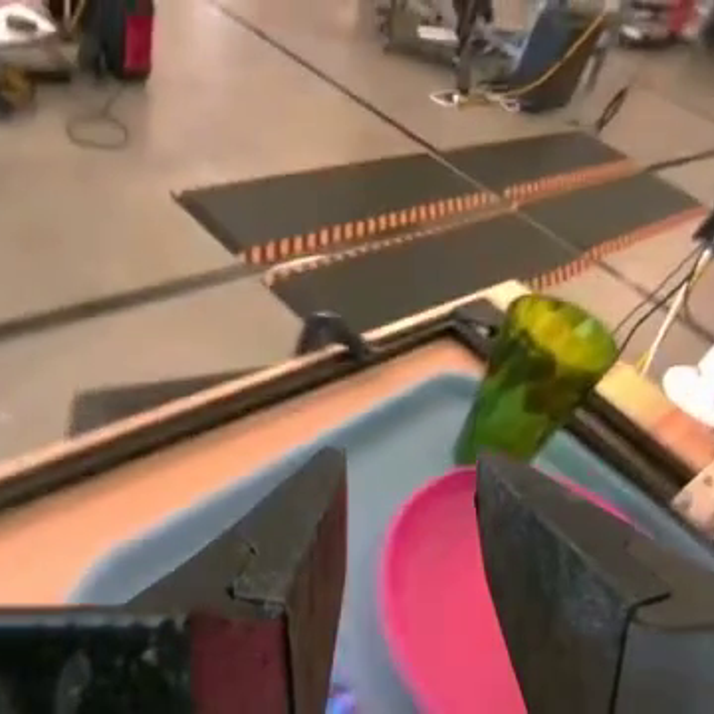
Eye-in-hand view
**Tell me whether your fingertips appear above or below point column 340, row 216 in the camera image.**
below

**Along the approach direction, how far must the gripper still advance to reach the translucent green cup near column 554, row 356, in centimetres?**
~36.5 centimetres

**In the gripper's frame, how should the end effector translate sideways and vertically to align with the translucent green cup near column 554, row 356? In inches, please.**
5.5 inches to the right, 4.2 inches down

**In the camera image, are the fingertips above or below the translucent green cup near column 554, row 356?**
below

